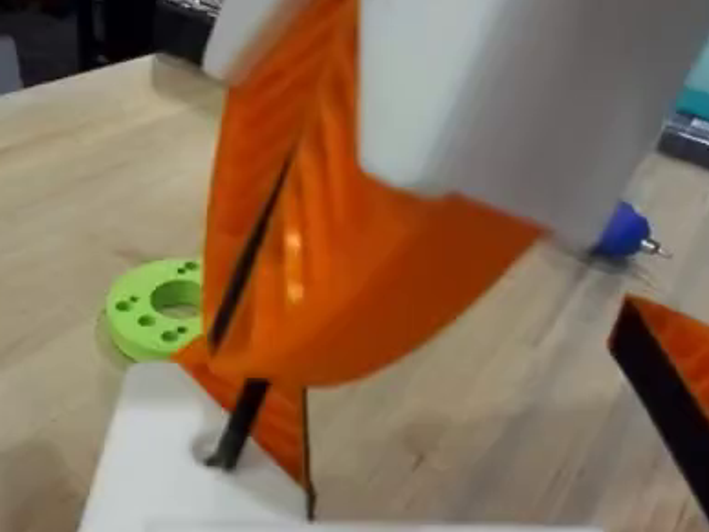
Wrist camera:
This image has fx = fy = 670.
### How far from the camera would you say the white holder at <163, 485> is?
4.3 inches

### the depth at point <250, 329>?
4.9 inches

### Please report the distance between the lens and point <486, 321>.
18.3 inches

### What's the z-distance of the thin black screw at <244, 424> from the camera?
4.7 inches

### Pick the farther one: point <77, 241> or point <510, 110>.
point <77, 241>

### Hey, which is nearer the camera, point <614, 399> or point <217, 459>?
point <217, 459>

